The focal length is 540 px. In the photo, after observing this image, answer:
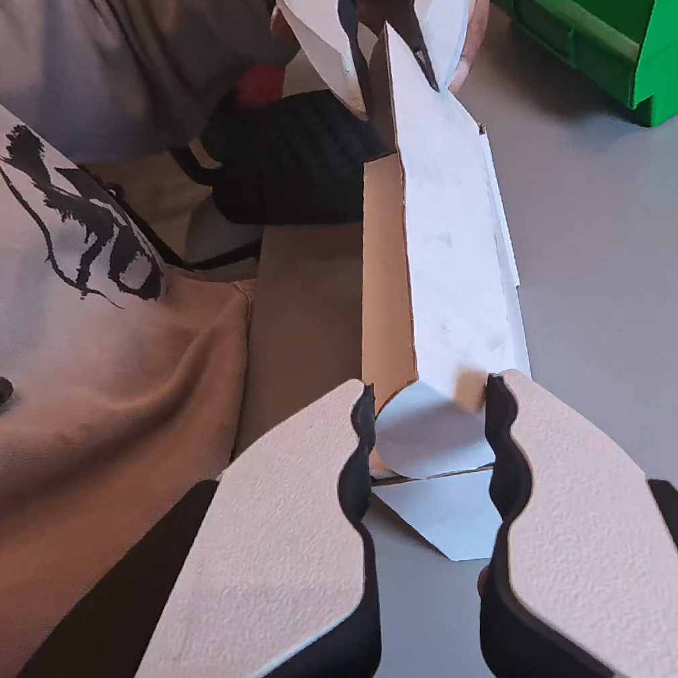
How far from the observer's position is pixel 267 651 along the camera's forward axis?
0.06 m

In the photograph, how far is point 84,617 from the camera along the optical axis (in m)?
0.07

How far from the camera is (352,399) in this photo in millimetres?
117

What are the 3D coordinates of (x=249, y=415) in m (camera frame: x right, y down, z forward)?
(-0.051, 0.051, 0.344)

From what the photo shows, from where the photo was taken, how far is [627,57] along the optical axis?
29.6 cm

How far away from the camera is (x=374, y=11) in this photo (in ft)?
0.95

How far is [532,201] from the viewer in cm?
33.9

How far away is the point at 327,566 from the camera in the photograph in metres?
0.07

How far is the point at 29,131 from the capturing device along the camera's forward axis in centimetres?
39.5

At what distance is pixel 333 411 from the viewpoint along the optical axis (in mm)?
113

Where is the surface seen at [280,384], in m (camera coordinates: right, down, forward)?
(-0.032, 0.033, 0.346)
